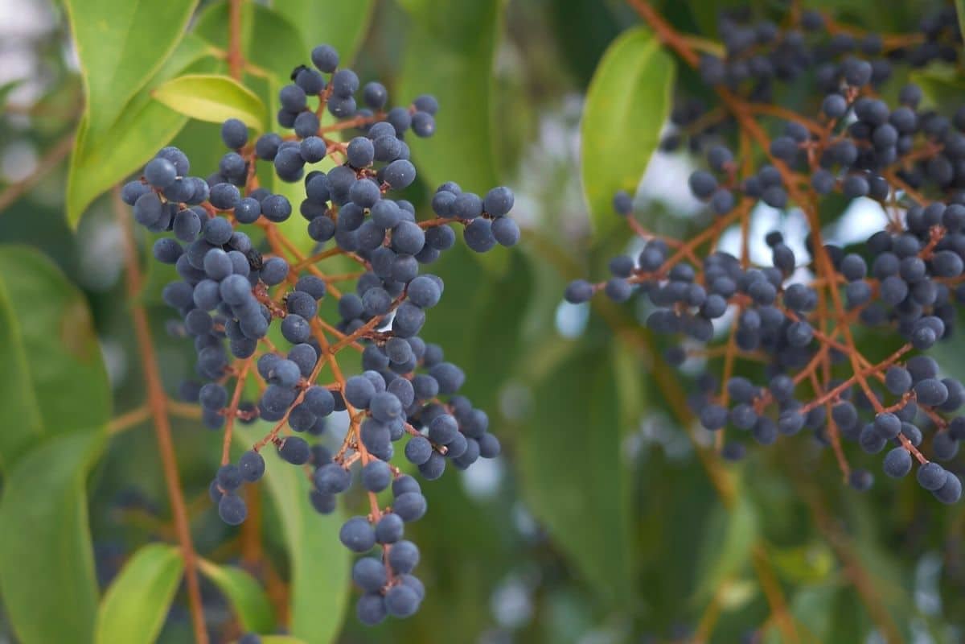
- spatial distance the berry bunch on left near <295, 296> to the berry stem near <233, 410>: 1 inch
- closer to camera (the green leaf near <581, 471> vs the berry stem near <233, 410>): the berry stem
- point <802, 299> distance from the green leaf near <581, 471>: 7 inches
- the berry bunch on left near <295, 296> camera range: 11 inches
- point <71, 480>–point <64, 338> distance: 2 inches
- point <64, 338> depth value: 16 inches
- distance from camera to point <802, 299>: 13 inches
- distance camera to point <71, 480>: 15 inches
